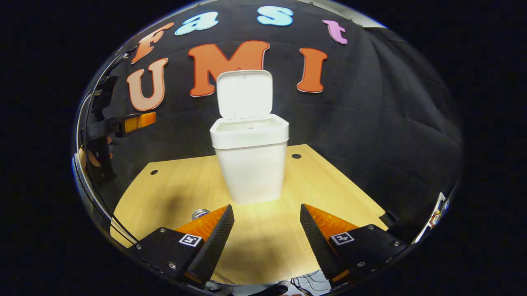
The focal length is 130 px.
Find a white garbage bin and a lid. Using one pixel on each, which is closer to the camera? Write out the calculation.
White garbage bin: at (249, 132), depth ≈ 27.6 cm
Lid: at (244, 85), depth ≈ 38.6 cm
Depths: 27.6 < 38.6
Closer: white garbage bin
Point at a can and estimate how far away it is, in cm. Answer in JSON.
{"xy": [200, 212], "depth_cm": 24.2}
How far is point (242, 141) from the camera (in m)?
0.28
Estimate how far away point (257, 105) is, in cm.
43.5
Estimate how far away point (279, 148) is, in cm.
31.4
